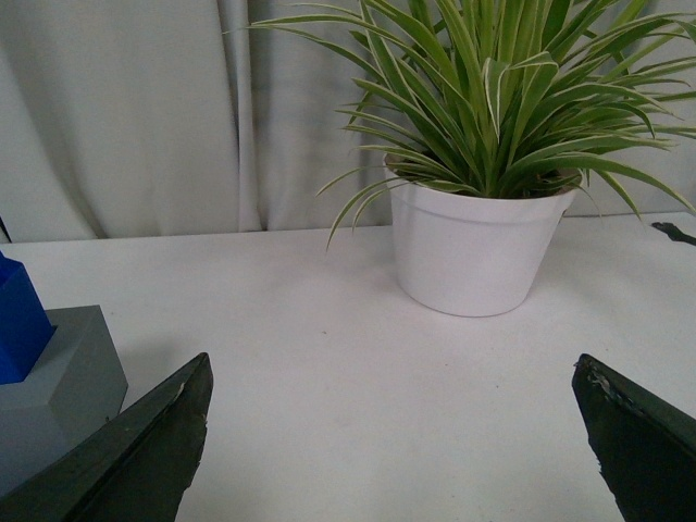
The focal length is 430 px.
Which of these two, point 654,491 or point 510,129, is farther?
point 510,129

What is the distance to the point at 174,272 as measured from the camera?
1.619ft

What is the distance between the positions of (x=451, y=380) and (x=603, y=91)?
0.233m

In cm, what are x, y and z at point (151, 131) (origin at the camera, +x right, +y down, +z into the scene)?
(-22.2, -15.3, 48.5)

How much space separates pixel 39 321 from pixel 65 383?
4.3 cm

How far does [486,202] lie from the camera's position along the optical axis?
339 mm

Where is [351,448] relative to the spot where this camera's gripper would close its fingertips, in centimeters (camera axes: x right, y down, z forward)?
(-0.6, 10.2, 19.3)

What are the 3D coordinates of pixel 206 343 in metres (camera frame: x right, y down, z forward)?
(-0.127, 0.069, 0.387)

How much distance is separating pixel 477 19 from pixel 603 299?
304 mm

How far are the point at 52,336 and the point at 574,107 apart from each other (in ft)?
1.361

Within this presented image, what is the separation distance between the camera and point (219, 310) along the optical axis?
0.429 meters

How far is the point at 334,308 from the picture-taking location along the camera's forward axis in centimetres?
43.3

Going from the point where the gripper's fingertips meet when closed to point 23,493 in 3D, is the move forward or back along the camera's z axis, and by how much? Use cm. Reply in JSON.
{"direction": "back", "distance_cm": 4.1}

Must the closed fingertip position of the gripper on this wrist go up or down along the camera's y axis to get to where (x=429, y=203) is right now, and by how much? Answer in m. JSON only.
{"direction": "up", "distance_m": 0.075}

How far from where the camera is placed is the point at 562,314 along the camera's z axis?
42.7cm

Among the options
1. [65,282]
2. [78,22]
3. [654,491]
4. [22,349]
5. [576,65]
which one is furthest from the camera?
[65,282]

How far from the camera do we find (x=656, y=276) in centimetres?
49.2

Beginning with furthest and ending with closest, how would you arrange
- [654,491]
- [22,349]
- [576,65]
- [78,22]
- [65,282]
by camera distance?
[65,282] → [78,22] → [576,65] → [22,349] → [654,491]

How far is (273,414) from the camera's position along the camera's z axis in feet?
1.045

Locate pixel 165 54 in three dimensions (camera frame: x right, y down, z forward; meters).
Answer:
(-0.186, -0.216, 0.438)

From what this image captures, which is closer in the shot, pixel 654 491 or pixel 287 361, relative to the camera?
pixel 654 491

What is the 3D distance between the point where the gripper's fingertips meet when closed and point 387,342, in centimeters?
29.3

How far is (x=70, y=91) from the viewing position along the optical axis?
0.456m

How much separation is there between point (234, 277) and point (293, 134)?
0.181 metres

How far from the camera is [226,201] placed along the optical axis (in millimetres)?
548

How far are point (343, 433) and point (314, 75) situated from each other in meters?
0.371

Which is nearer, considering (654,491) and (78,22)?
(654,491)
